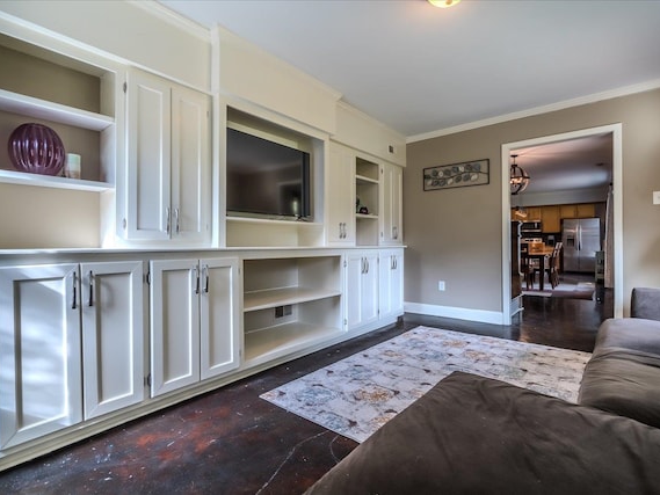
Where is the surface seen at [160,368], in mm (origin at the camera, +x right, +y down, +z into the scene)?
(-978, 695, 1874)

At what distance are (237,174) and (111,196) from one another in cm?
96

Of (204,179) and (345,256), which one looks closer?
(204,179)

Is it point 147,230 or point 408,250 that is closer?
point 147,230

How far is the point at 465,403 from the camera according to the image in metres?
1.02

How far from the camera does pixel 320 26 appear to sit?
2.27 m

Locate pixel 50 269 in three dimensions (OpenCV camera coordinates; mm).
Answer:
(-1294, 102, 1478)

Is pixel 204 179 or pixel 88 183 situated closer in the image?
pixel 88 183

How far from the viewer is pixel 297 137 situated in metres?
3.31

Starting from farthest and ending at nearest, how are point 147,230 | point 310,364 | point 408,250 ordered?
point 408,250, point 310,364, point 147,230

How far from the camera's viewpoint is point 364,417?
187 cm

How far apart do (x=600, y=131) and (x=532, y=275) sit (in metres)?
5.04

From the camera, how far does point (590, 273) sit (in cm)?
1038

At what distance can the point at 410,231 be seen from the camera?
486 cm

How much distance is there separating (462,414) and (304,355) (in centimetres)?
210

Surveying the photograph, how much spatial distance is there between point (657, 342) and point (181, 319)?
2.53 m

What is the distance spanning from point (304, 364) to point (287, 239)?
1281 millimetres

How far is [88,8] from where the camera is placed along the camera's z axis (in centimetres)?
172

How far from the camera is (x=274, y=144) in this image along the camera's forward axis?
297cm

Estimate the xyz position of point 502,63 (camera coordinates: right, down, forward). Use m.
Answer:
(1.43, -1.53, 2.84)

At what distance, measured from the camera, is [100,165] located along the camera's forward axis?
2.02m

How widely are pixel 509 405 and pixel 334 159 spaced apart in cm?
291

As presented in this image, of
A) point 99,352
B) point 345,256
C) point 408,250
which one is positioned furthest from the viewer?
point 408,250
